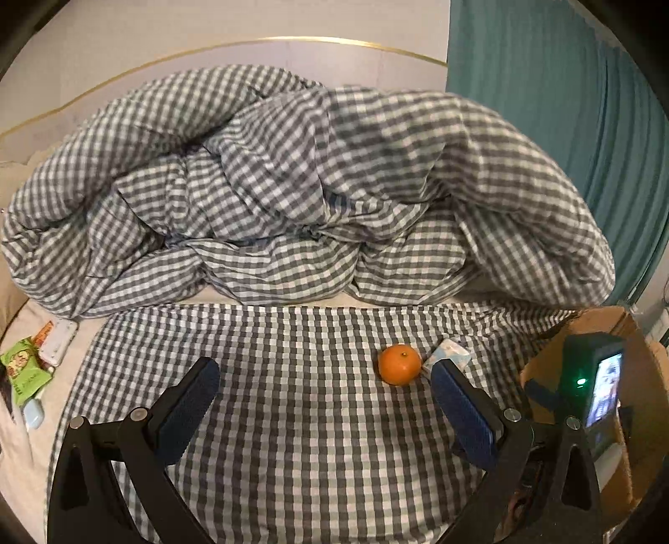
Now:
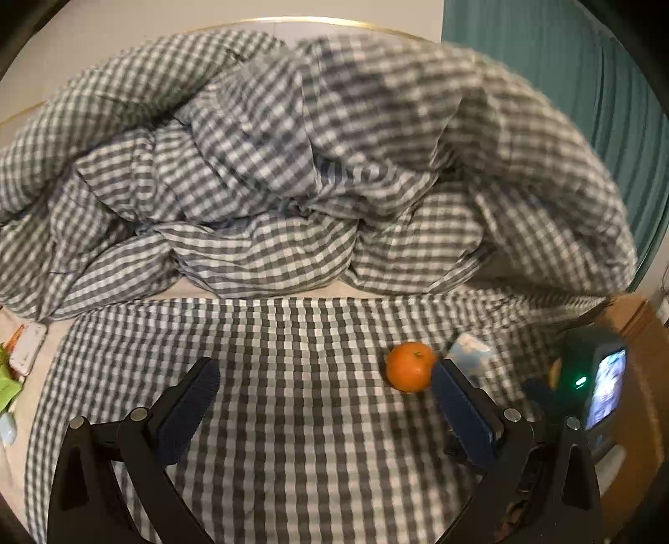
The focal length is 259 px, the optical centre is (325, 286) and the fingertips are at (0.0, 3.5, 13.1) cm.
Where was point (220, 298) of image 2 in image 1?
[243, 305]
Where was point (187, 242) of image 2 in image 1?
[217, 257]
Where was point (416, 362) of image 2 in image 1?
[402, 361]
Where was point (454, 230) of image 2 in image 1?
[441, 252]
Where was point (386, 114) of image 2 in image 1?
[383, 157]
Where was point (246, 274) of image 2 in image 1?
[266, 286]
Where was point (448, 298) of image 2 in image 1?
[436, 310]
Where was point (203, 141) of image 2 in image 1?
[231, 173]
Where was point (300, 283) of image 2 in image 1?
[310, 295]
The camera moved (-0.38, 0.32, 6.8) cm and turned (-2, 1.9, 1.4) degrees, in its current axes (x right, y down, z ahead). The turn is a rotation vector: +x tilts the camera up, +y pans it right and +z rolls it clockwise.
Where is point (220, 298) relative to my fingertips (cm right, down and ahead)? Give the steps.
Match in image 1: (243, 305)
Lens distortion: too large to triangulate
Depth by eye: about 32.2 cm
Right of the camera: about -13.8 cm
Down from the camera: about 1.6 cm
Offset = (right, down, depth) - fingertips = (-13.8, 1.6, 32.2) - (0.0, 3.5, 13.1) = (-13.8, -1.9, 19.1) cm
If I closed now, would that point be between the fingertips? no
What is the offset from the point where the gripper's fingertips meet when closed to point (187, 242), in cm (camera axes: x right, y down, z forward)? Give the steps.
Match in image 1: (217, 257)
Lens distortion: too large to triangulate
Depth by eye: about 29.3 cm
Right of the camera: about -17.5 cm
Down from the camera: about -5.5 cm
Offset = (right, down, depth) - fingertips = (-17.5, -5.5, 29.3) - (0.0, 3.5, 13.1) = (-17.5, -9.0, 16.2) cm
If I closed now, would that point be between the fingertips? no
